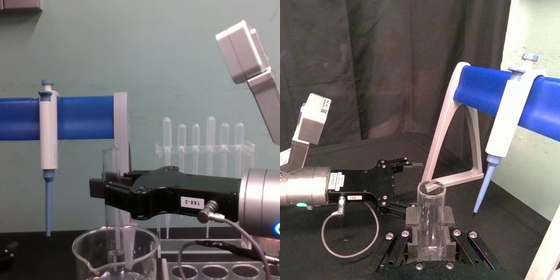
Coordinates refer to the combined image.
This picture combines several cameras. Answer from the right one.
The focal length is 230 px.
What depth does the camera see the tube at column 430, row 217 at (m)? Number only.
0.139

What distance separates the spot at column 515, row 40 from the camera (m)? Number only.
0.768

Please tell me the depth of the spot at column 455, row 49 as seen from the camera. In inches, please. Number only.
30.4

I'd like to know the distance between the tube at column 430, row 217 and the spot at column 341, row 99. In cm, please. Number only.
64.1

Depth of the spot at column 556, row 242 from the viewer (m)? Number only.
0.260

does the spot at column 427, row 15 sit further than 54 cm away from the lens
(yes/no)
Yes

